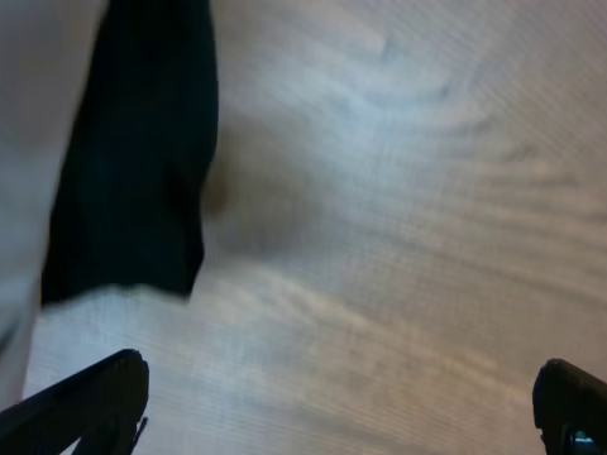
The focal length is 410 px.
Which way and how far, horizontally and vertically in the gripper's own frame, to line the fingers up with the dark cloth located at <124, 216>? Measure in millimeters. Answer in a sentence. Move 64 mm to the left and 22 mm up.
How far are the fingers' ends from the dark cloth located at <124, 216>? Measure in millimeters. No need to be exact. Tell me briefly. Looks like 78 mm.
